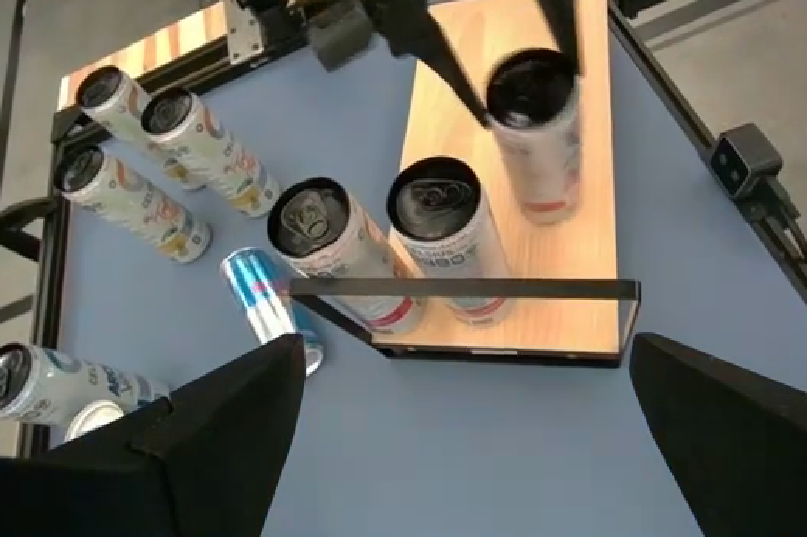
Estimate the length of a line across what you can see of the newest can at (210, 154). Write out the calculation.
True size ≈ 5.0 cm
Endpoints: (194, 171), (231, 134)
Apparent size = √((231 - 194)² + (171 - 134)²) = 52 px
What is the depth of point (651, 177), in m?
0.47
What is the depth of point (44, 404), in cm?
37.4
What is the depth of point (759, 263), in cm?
40.6
